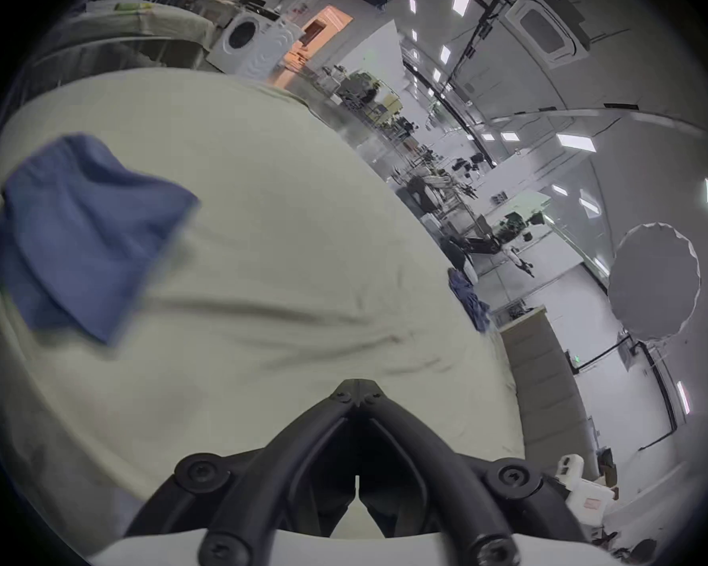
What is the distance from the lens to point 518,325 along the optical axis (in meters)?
1.255

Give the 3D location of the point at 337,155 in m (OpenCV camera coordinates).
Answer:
(-0.060, -0.435, 0.694)

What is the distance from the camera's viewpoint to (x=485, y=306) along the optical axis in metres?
0.988

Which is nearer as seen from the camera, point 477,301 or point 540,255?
point 477,301

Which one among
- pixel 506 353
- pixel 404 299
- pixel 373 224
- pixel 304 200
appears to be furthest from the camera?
pixel 506 353

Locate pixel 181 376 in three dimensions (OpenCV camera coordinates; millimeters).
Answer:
(-138, 74, 137)

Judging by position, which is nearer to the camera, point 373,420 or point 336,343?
point 373,420

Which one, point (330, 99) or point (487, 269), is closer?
point (487, 269)

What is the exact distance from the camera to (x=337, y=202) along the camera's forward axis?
49.7 centimetres

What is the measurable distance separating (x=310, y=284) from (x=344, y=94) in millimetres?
6777

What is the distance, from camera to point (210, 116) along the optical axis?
0.317m

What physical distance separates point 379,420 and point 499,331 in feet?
5.452

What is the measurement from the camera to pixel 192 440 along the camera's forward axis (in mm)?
115

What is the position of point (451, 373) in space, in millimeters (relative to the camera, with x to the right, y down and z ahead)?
(233, 217, 484)

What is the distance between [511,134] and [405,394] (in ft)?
26.201

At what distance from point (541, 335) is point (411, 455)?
1.544 m

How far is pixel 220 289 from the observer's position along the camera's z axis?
20.2 centimetres

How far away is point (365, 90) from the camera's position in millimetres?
4784

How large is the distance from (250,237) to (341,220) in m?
0.236

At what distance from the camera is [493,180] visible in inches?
194.05

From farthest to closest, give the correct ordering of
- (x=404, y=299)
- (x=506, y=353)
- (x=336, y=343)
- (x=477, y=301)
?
(x=506, y=353), (x=477, y=301), (x=404, y=299), (x=336, y=343)

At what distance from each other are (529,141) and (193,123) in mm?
7685

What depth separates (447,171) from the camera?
11.948ft
